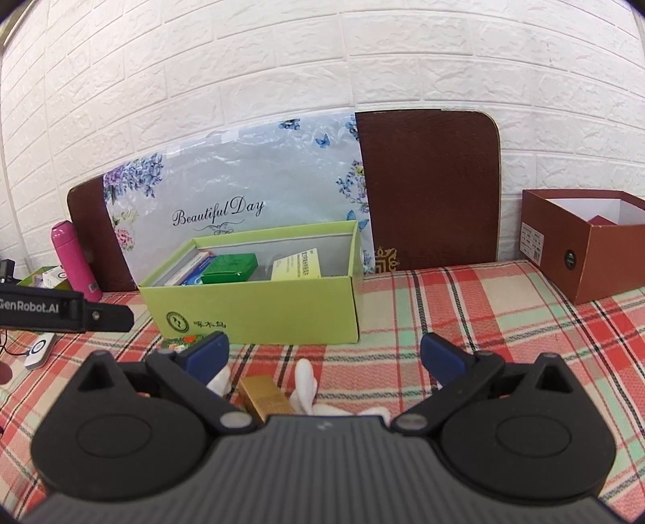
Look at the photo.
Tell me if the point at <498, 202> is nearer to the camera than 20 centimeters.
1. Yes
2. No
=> 2.
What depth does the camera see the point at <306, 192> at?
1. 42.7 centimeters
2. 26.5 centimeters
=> 1.
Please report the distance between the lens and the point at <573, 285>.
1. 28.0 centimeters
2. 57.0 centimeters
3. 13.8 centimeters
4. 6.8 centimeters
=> 1.
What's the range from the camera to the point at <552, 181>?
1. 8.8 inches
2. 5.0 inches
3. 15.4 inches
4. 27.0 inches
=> 3.
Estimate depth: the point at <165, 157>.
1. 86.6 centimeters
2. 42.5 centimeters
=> 2.
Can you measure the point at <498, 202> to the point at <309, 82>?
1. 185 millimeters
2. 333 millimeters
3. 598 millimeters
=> 2.
